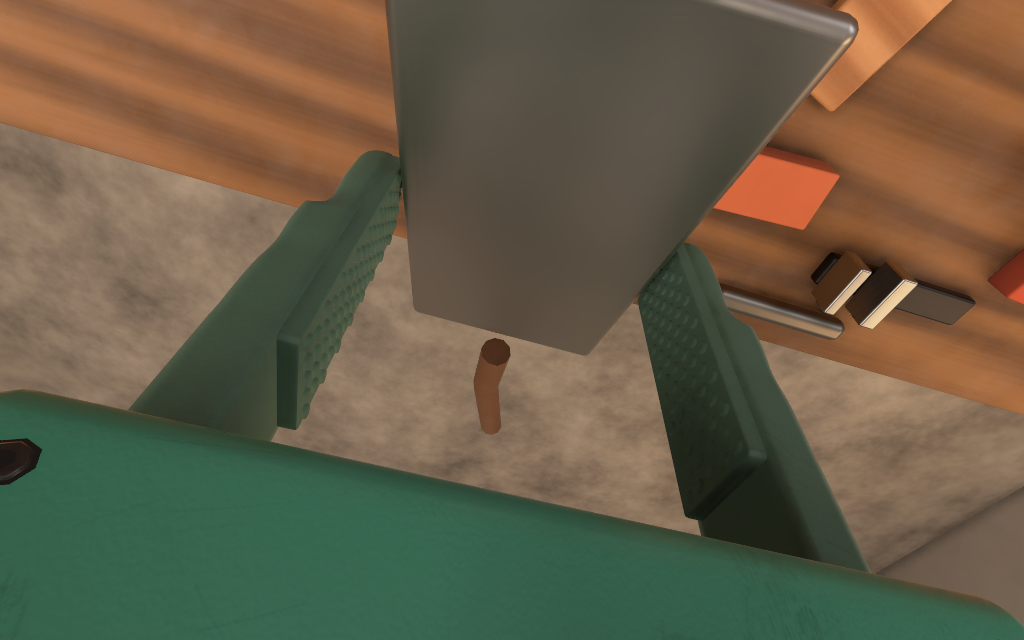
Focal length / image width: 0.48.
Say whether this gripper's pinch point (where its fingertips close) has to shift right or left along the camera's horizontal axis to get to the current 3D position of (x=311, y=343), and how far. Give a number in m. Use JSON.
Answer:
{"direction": "left", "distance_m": 0.036}

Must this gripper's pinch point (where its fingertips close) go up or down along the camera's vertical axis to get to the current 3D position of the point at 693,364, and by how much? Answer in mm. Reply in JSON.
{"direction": "down", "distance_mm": 36}

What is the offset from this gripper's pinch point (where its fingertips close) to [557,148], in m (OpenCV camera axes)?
(0.003, -0.007, -0.042)

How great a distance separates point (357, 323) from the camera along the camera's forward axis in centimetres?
152.1

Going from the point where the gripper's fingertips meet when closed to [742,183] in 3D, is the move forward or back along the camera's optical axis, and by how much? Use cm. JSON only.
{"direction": "forward", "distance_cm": 21.7}

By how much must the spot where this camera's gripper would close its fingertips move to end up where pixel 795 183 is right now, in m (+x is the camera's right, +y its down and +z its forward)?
(0.194, -0.069, 0.215)

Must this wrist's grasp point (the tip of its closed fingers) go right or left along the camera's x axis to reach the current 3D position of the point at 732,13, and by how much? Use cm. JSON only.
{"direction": "right", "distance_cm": 2.5}

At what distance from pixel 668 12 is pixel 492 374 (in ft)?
0.512

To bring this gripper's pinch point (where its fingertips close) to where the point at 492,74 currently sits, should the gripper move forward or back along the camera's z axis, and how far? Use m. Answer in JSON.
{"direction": "back", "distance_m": 0.055}

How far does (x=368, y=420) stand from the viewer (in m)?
1.804

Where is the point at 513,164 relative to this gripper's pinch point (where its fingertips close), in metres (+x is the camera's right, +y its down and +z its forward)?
(-0.005, -0.006, -0.035)

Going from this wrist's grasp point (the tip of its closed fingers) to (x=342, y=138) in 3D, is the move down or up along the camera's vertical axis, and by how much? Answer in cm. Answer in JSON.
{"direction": "up", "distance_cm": 10.9}

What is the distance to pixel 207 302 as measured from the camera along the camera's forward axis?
1500 mm

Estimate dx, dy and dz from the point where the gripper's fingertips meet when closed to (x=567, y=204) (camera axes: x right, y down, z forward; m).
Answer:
(0.007, 0.000, -0.028)

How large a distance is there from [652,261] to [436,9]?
0.076 m

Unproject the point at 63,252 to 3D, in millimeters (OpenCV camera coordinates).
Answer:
(-1246, -188, 1414)

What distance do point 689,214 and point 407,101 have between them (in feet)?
0.206

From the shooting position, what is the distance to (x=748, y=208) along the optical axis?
0.372 meters

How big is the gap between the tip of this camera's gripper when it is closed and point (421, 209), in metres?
0.032

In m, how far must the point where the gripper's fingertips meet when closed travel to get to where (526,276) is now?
0.015
